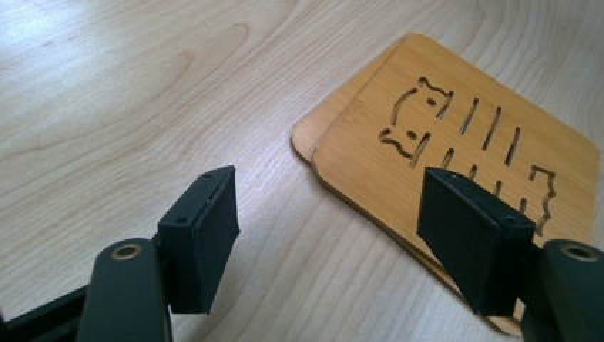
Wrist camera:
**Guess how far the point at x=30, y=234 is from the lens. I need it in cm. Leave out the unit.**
11.3

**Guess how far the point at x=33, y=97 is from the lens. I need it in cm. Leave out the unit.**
13.6

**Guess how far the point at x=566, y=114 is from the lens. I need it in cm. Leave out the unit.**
21.5

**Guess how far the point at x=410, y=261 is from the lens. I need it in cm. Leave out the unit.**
14.0

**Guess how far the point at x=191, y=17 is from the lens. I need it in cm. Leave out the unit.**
17.9

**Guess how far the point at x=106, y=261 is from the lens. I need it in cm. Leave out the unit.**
6.2

